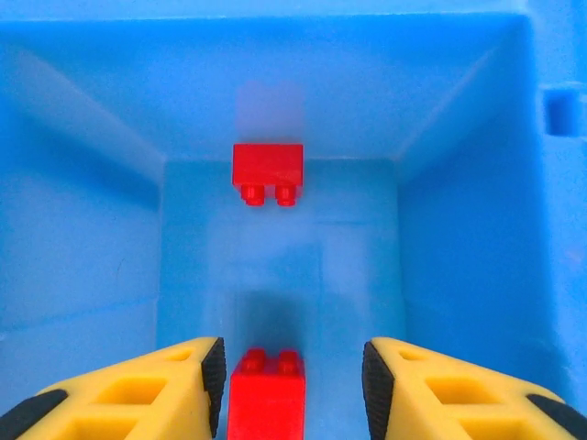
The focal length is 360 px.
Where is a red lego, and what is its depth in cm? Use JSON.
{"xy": [268, 387], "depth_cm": 14.7}
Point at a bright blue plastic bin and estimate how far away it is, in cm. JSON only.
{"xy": [435, 233], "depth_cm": 14.4}
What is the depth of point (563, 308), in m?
0.080
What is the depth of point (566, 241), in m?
0.079
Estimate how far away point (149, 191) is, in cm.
17.0
